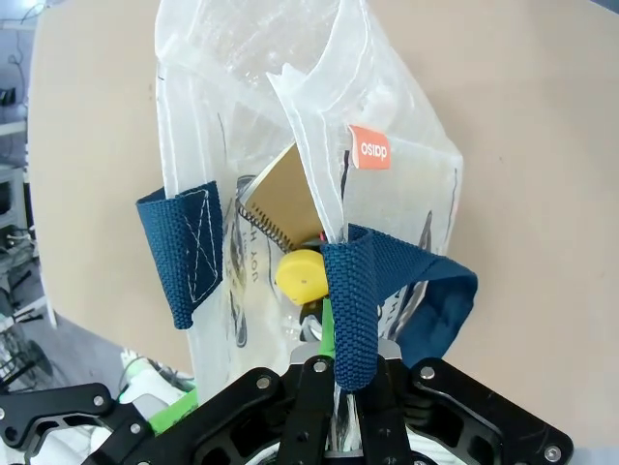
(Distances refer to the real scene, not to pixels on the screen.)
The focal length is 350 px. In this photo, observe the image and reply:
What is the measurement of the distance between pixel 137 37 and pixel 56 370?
2.462 metres

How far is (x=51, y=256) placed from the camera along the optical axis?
521 mm

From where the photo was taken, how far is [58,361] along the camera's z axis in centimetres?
181.1

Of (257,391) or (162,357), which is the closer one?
(257,391)

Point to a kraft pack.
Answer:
(286, 208)

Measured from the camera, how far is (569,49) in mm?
250

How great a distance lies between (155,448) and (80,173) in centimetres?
50.6

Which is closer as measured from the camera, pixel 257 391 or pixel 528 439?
pixel 528 439

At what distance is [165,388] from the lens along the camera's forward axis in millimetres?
701

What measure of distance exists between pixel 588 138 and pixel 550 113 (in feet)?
0.176

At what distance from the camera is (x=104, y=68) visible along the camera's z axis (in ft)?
1.243

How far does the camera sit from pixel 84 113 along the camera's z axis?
40.8 cm

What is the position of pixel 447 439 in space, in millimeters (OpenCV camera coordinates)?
(40, 58, 85)

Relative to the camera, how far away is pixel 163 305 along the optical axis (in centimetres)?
47.5

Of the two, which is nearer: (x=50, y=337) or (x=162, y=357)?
(x=162, y=357)

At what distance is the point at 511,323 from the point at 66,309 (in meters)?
0.742

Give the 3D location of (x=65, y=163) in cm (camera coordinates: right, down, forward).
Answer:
(-38.5, -11.9, 44.6)

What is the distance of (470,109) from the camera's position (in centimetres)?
30.2
